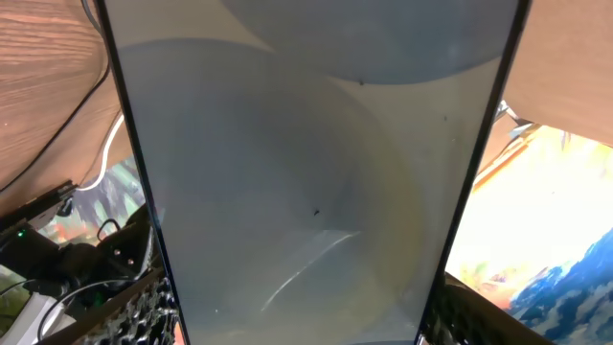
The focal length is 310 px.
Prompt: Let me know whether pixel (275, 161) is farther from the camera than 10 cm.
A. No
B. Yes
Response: A

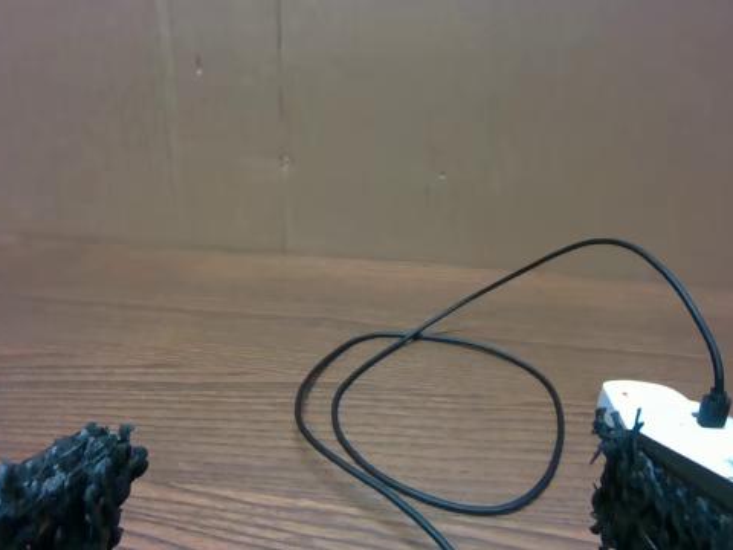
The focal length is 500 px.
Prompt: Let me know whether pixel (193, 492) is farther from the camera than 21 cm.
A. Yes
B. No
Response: A

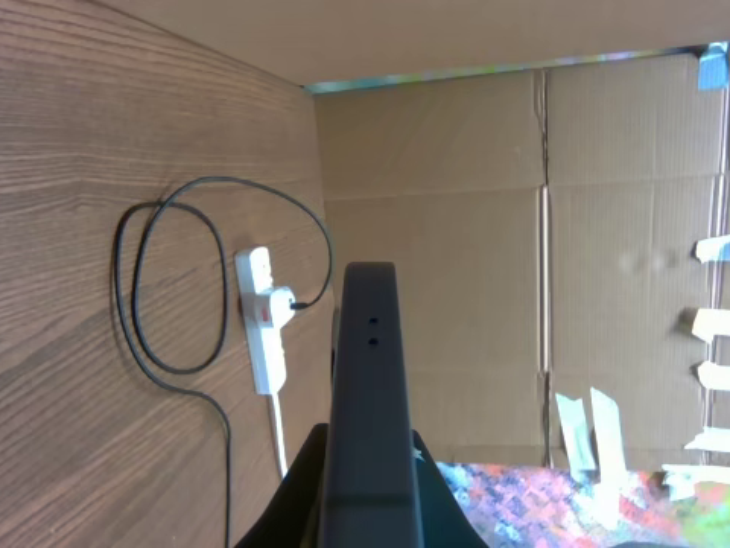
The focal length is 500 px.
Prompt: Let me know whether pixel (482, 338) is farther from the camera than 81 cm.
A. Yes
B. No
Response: A

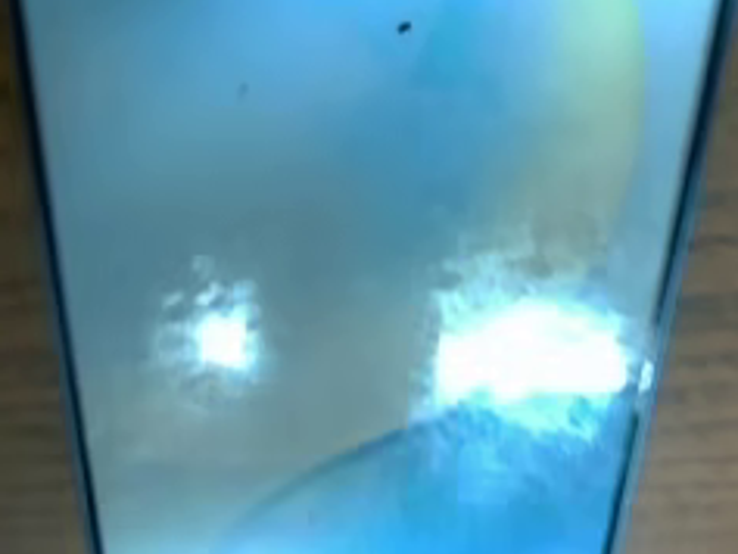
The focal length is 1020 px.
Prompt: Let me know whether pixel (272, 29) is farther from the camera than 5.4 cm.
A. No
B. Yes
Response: B

